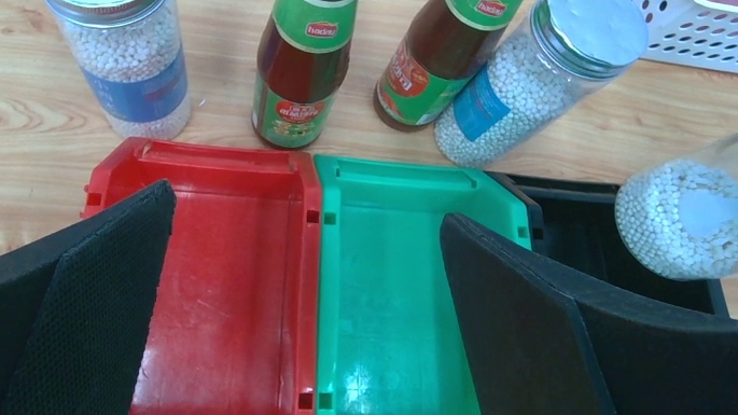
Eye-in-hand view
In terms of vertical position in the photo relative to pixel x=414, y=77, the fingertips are further down.
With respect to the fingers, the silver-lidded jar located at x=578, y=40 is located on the right.
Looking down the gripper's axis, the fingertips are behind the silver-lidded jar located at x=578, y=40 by 11 centimetres.
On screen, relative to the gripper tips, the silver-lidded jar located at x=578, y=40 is higher.
